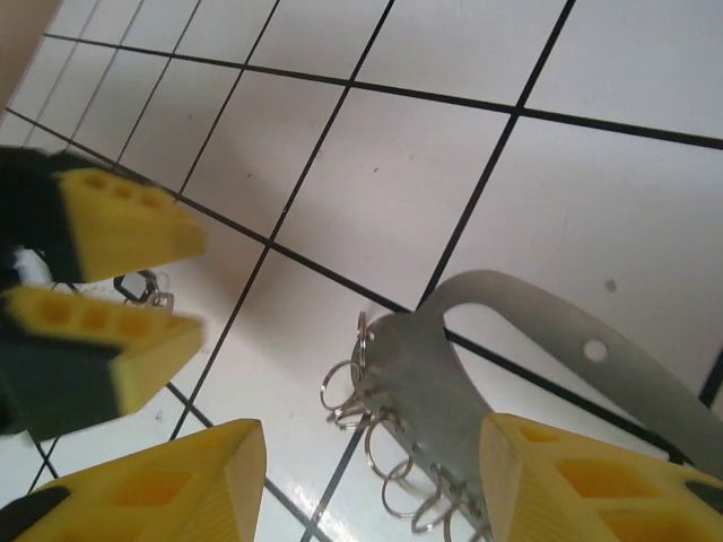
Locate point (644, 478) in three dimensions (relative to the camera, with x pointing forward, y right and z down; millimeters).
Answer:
(64, 41, 29)

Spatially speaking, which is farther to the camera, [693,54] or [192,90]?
[192,90]

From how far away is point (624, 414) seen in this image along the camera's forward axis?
14.5 centimetres

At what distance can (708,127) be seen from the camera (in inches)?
6.07

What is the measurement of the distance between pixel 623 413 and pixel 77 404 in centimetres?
18.0

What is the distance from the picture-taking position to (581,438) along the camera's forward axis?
7.6cm

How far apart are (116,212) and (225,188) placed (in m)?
0.092

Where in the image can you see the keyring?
(452, 361)

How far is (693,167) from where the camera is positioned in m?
0.153

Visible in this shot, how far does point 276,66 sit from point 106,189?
0.473 feet

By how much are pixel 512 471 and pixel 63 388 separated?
0.137 m

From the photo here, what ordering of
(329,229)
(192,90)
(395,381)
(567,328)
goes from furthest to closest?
(192,90) → (329,229) → (395,381) → (567,328)

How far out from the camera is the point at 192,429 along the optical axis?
0.240 m

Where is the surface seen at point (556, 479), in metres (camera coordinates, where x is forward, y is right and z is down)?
(0.064, 0.028, 0.030)

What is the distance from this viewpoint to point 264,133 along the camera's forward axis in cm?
27.4

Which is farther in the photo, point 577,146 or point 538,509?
point 577,146

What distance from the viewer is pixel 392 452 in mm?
181

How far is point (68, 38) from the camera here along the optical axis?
49.1 cm
